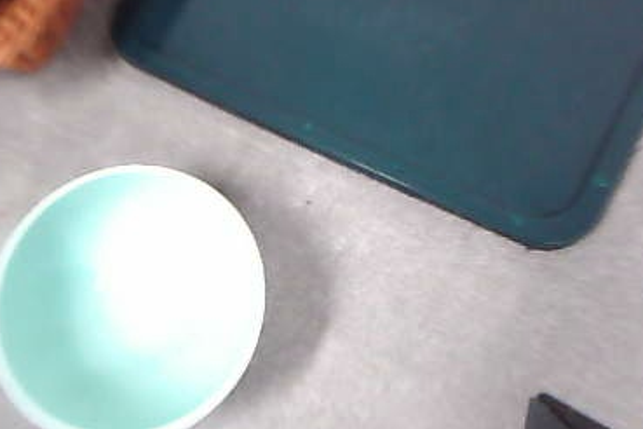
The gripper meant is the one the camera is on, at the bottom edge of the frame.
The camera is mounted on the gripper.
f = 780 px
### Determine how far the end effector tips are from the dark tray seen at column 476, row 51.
Approx. 31.2 cm.

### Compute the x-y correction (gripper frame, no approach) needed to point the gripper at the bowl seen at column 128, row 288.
Left: 5.4 cm, then down: 9.2 cm.

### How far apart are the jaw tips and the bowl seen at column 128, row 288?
Approx. 26.6 cm.

